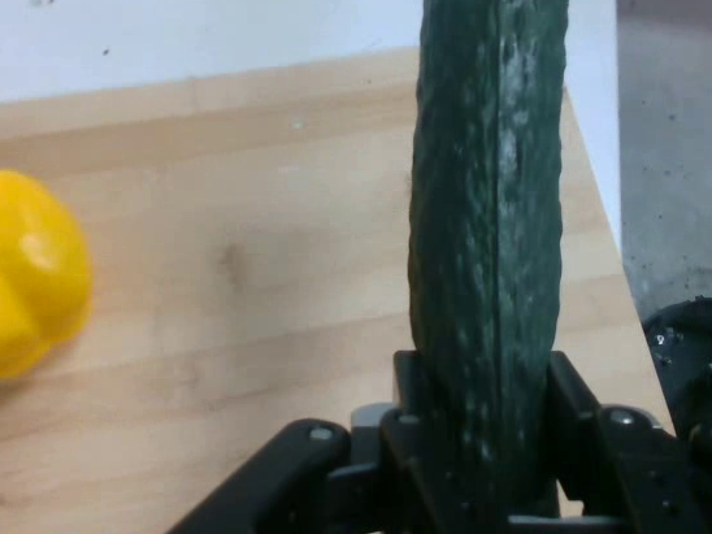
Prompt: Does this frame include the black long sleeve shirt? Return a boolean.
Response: false

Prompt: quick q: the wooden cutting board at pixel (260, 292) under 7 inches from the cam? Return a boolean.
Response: false

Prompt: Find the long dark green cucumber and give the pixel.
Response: (491, 203)

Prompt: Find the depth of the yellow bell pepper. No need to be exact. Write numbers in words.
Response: twelve inches

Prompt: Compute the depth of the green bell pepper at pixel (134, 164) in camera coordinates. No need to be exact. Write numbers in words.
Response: not visible

